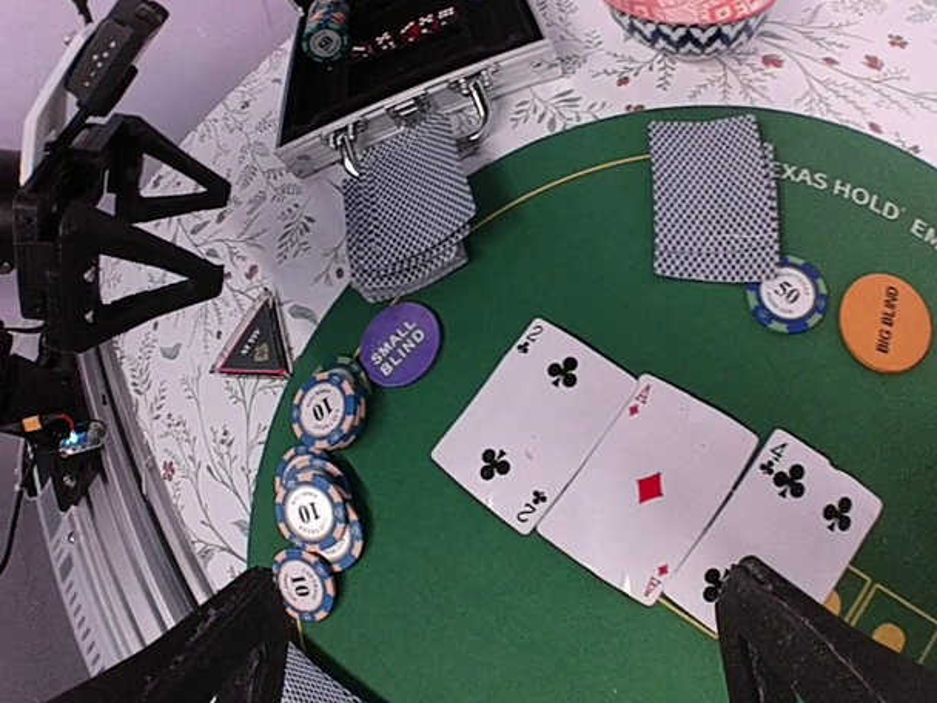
Relative move from jaws to the orange big blind button located at (885, 318)? Roughly is fine.
Right 7 in, then up 0 in, then forward 5 in.

How far to go forward till I'm level with the playing card located at (552, 395)? Roughly is fine.
About 5 in.

Is the playing card located at (552, 395) positioned to the left or right of the gripper in this frame?
Right.

